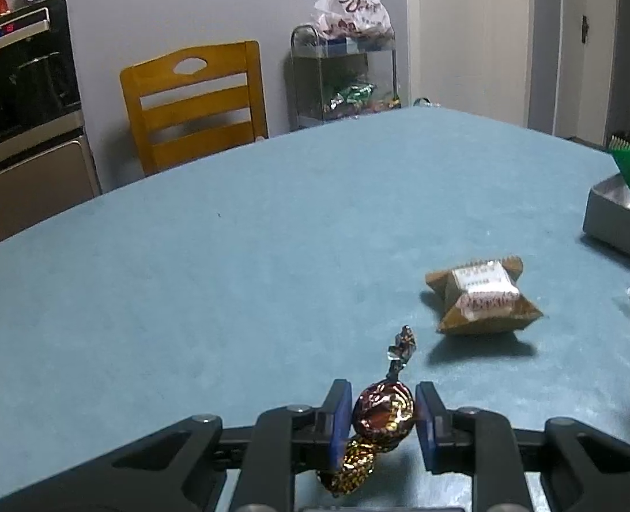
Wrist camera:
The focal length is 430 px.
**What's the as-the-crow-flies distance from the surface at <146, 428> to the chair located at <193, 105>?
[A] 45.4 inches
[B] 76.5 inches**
A

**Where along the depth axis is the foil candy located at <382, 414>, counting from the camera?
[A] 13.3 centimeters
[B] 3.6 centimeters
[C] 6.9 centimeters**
A

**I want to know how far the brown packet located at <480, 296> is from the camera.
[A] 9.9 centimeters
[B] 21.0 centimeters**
B

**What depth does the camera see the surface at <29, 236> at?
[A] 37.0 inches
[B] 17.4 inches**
B

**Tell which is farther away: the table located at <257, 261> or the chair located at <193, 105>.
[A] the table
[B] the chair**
B

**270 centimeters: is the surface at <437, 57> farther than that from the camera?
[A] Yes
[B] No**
B

